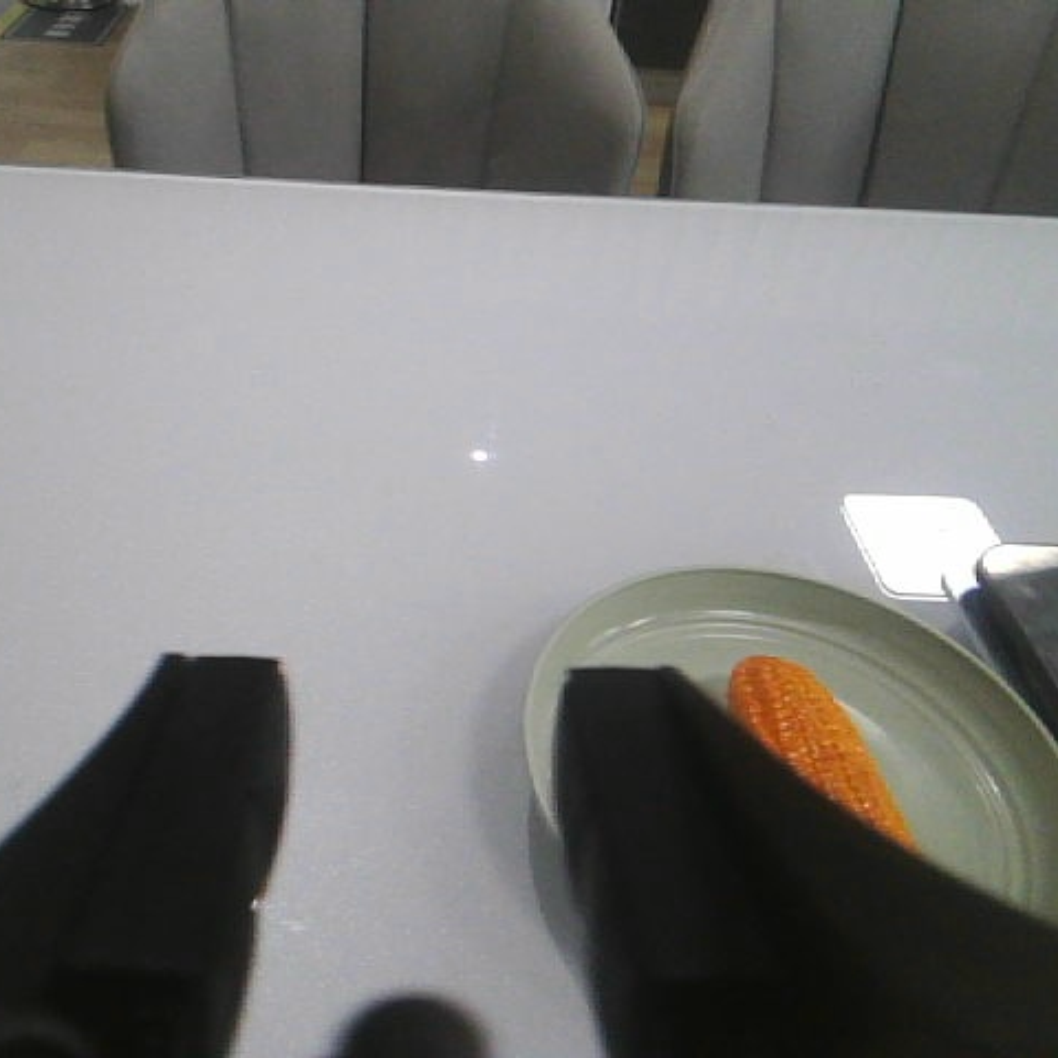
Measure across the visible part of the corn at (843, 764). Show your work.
Actual size ≈ 8.3 cm
Opposite edges: (740, 661), (908, 829)
Size in the image = sqrt((908 - 740)^2 + (829 - 661)^2) = 238 px
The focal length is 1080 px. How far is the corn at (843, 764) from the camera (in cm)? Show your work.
Depth = focal length * actual size / size in the image = 1080 * 8.3 / 238 = 37.7 cm
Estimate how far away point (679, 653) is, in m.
0.45
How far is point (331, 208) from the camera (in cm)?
80.2
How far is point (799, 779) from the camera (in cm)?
9.0
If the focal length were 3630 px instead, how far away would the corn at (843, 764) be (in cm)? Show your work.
Depth = focal length * actual size / size in the image = 3630 * 8.3 / 238 = 126.6 cm
